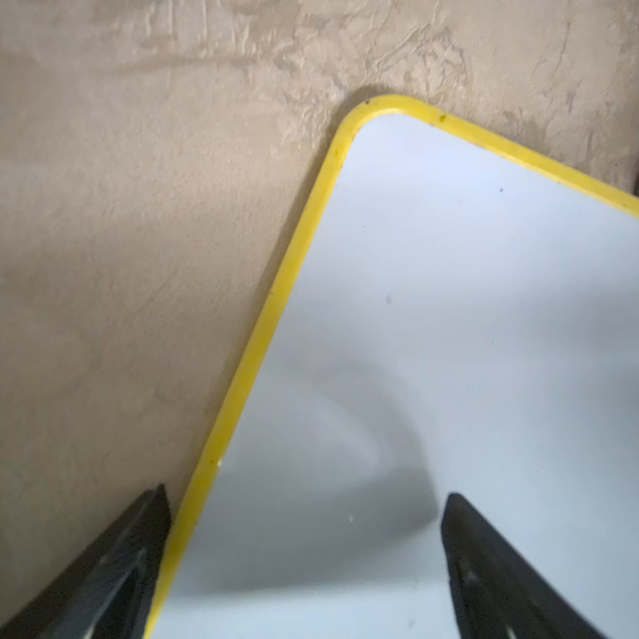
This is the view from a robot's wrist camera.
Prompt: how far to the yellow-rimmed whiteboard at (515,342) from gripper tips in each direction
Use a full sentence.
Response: Measured from the fingertips in the gripper frame, the yellow-rimmed whiteboard lies 62 mm to the right, 32 mm up and 28 mm forward.

